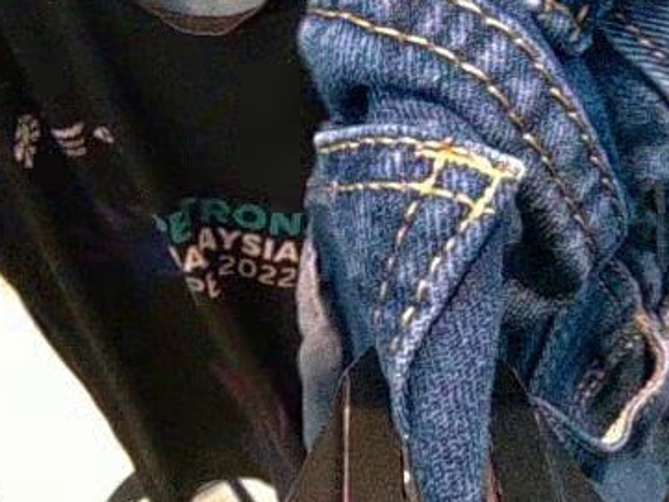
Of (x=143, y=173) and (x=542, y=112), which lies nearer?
(x=542, y=112)

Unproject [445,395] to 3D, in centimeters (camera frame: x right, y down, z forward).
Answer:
(1.1, 1.5, 7.6)

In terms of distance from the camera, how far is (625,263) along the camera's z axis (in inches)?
4.88

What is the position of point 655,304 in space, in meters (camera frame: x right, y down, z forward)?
(0.057, 0.010, 0.131)

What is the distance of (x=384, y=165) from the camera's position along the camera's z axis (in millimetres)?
85

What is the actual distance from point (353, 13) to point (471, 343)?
0.143ft

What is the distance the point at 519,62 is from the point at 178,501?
0.704 m

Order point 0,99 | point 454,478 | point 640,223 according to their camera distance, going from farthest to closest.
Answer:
1. point 0,99
2. point 640,223
3. point 454,478

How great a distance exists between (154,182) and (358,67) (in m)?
0.339

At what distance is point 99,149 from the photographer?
0.416 m

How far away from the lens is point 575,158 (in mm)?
95

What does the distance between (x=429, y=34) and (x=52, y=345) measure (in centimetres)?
53.7

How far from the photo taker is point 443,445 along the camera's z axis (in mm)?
74

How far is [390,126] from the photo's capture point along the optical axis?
0.284 ft

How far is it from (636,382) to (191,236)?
34.7 cm

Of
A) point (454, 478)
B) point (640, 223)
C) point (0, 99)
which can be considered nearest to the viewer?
point (454, 478)

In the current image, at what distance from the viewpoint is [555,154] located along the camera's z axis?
93mm

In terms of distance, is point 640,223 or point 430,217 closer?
point 430,217

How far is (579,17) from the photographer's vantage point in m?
0.098

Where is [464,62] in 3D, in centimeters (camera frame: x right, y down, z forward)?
(1.6, -2.3, 9.0)

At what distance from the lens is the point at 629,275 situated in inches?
4.89

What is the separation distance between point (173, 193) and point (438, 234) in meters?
0.360
